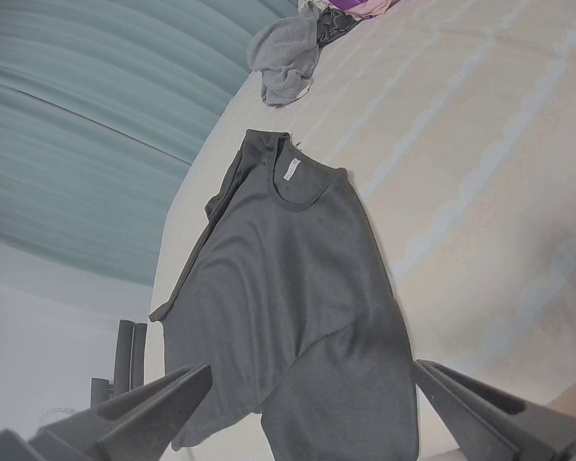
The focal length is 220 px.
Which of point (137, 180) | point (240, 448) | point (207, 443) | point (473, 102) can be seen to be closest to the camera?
point (473, 102)

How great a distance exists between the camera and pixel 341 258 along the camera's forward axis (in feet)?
0.588

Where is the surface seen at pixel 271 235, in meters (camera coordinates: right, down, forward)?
(-0.021, 0.006, 0.274)

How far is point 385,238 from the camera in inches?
6.32

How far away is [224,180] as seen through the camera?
0.461 metres

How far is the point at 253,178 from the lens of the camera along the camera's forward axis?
38.6cm

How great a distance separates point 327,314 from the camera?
16.6cm

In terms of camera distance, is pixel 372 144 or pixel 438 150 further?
pixel 372 144

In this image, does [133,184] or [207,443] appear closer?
[207,443]

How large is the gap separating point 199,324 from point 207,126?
148.6 centimetres

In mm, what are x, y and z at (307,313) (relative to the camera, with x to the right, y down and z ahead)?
(17, 72, 182)

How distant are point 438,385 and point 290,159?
0.300 m

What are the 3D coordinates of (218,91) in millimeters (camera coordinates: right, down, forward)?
(-470, -934, 1339)

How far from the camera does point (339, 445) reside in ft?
0.356

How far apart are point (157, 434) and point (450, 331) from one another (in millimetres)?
148

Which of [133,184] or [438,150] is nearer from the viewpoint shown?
[438,150]

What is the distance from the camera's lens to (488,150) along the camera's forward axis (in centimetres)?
11.5

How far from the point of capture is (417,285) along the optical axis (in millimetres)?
127

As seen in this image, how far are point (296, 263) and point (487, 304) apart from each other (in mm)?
165

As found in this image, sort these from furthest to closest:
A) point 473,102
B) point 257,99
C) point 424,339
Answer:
point 257,99, point 473,102, point 424,339

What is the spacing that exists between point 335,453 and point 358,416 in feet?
0.130

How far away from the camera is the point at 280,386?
16.9cm

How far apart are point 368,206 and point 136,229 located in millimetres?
2244
